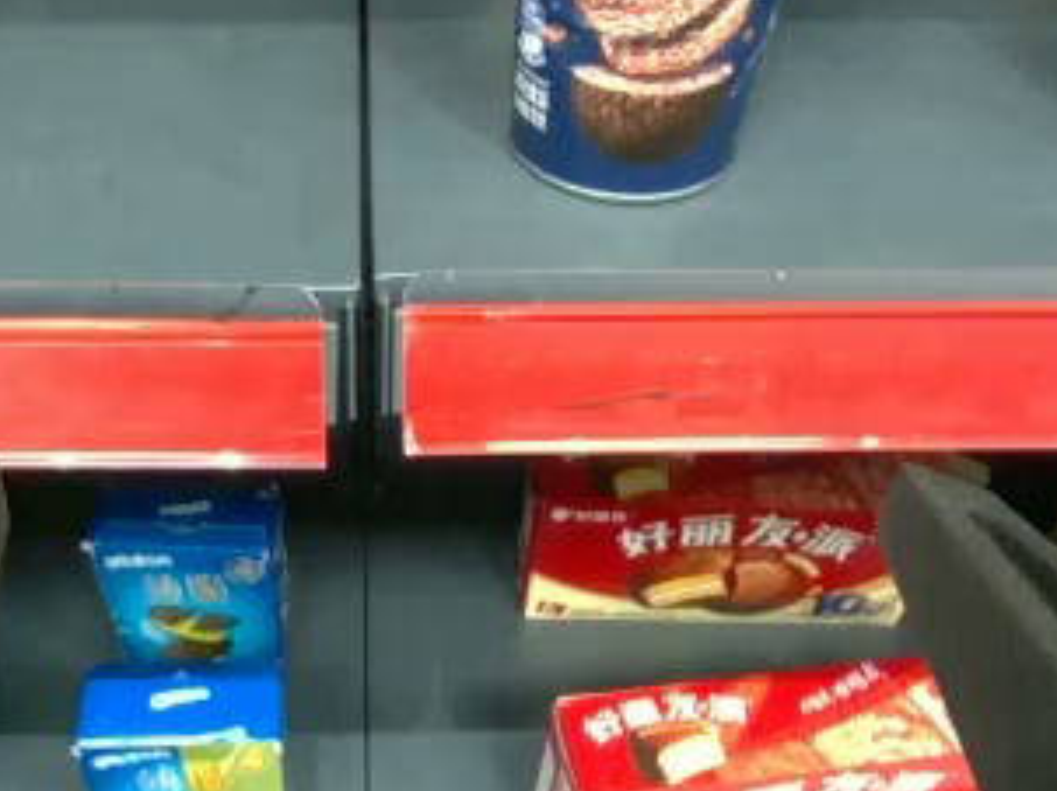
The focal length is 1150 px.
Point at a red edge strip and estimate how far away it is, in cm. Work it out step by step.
Pixel: (869, 372)
Edge pixels: (947, 303), (949, 446)
Span in pixels = √((949 − 947)² + (446 − 303)²) = 143 px
Actual span ≈ 3.6 cm
Depth = focal length × actual span / span in pixels = 1150 × 3.6 / 143 = 29.0 cm
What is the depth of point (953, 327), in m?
0.272
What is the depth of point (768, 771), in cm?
48.2
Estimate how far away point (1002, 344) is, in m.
0.274
